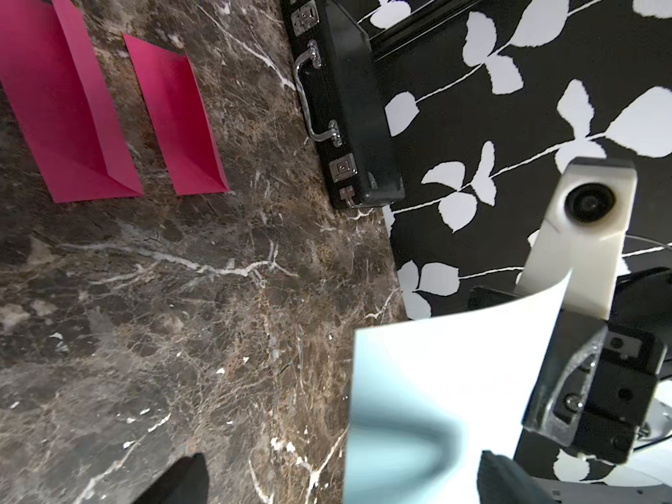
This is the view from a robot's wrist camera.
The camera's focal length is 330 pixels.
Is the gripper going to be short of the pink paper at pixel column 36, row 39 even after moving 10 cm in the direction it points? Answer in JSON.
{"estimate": true}
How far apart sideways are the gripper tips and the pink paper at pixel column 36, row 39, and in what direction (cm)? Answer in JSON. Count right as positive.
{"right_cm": -18.6}
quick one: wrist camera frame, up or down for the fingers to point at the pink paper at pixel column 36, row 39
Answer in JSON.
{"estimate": "up"}
